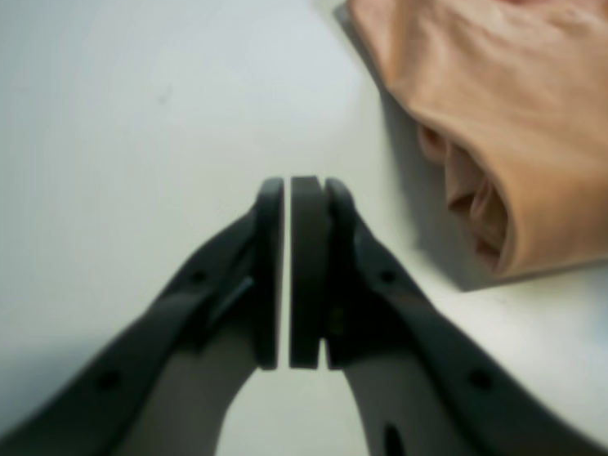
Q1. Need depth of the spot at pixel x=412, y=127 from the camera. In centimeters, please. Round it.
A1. 26

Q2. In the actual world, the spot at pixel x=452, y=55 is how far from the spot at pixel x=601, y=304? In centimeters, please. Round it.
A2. 16

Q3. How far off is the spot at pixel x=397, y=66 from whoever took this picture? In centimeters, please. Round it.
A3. 27

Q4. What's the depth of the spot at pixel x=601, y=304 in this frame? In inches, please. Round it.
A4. 9

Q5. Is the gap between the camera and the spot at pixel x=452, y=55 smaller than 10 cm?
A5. nope

